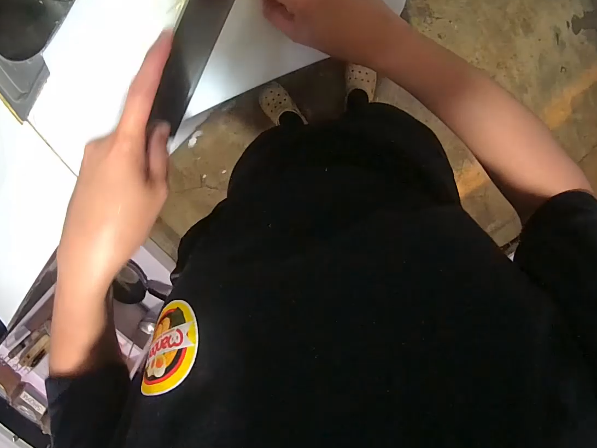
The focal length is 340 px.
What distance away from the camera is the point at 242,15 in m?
0.242

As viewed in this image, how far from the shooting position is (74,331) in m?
0.214

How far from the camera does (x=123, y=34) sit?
0.867ft

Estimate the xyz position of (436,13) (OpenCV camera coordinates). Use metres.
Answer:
(0.509, -0.706, 0.931)

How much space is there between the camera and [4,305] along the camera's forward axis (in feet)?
1.801

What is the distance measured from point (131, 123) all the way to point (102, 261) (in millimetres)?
94

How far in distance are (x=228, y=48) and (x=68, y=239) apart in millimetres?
202

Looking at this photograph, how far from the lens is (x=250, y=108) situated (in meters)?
1.158

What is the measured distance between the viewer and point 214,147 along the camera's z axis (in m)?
1.265

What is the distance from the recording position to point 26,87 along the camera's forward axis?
0.987ft

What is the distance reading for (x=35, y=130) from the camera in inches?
12.66

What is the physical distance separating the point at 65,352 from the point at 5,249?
41.5cm

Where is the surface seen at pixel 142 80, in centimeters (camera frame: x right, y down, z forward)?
(-9.4, -9.0, 18.0)

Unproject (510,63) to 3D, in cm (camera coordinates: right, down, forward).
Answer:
(83.2, -57.9, 98.4)

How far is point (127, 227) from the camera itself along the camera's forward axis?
0.198 m
